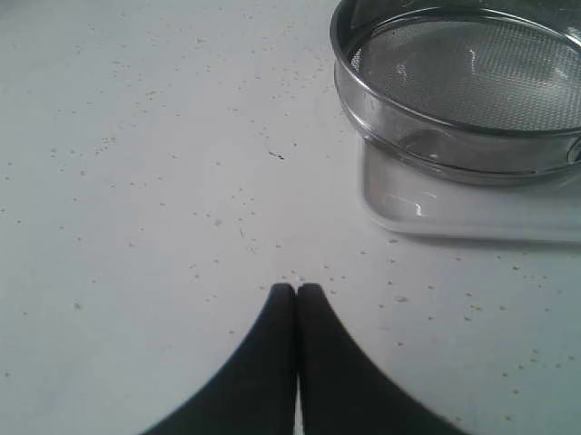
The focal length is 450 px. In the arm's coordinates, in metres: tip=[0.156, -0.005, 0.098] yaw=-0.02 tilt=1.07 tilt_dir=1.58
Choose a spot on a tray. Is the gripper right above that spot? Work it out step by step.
Tray: pixel (454, 218)
Where the gripper would land: (304, 428)
Offset right in the image: about 0.093 m
Offset up in the image: about 0.114 m
Image right, in the arm's axes = (cos(yaw), sin(yaw)) = (cos(-0.02), sin(-0.02)) = (1.000, -0.020)
Image up, in the arm's axes = (-sin(yaw), cos(yaw)) = (0.020, 1.000)
Move = offset right * image right + offset up * image up = 0.093 * (1.000, -0.020) + 0.114 * (0.020, 1.000) = (0.095, 0.112) m
Target = tip + move = (0.156, -0.005) + (0.095, 0.112) = (0.251, 0.107) m
Length of the move = sqrt(0.095^2 + 0.112^2) = 0.147 m
Lined up (within 0.02 m)? 0.147 >= 0.02, so no
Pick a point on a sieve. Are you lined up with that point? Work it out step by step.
Sieve: pixel (472, 82)
Where the gripper would land: (304, 428)
Offset right in the image: about 0.128 m
Offset up in the image: about 0.229 m
Image right, in the arm's axes = (cos(yaw), sin(yaw)) = (cos(-0.02), sin(-0.02)) = (1.000, -0.020)
Image up, in the arm's axes = (-sin(yaw), cos(yaw)) = (0.020, 1.000)
Move = offset right * image right + offset up * image up = 0.128 * (1.000, -0.020) + 0.229 * (0.020, 1.000) = (0.133, 0.226) m
Target = tip + move = (0.156, -0.005) + (0.133, 0.226) = (0.289, 0.221) m
Length of the move = sqrt(0.133^2 + 0.226^2) = 0.262 m
Lined up (within 0.02 m)? 0.262 >= 0.02, so no
